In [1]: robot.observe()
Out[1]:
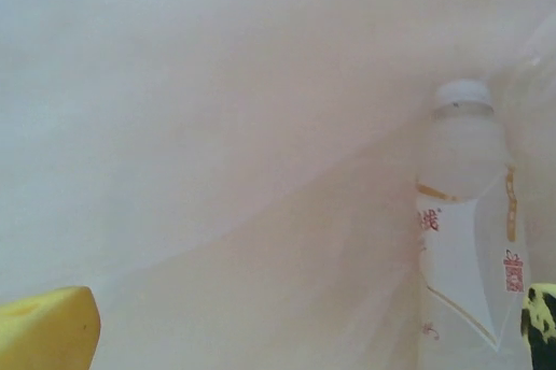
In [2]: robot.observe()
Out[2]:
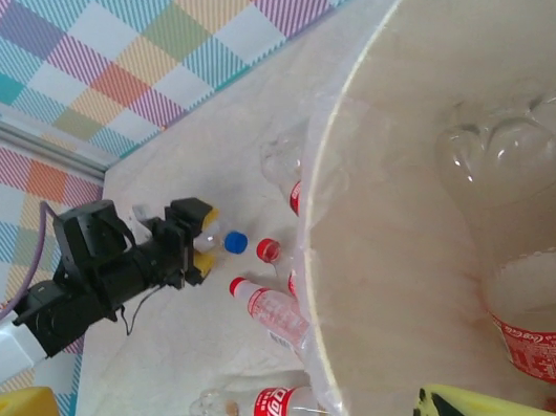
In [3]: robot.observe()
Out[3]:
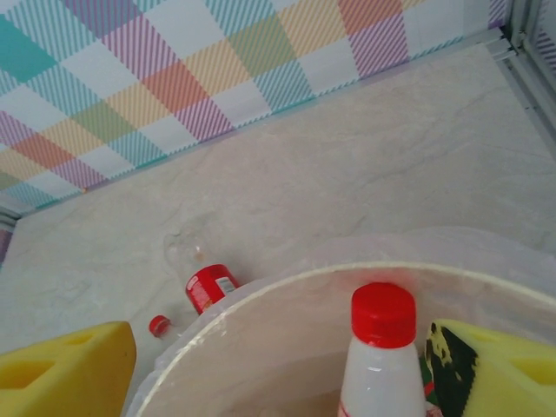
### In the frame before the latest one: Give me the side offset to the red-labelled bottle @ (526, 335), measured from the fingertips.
right by 16.5 cm

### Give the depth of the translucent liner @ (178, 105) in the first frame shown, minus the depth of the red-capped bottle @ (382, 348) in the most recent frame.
27.7 cm

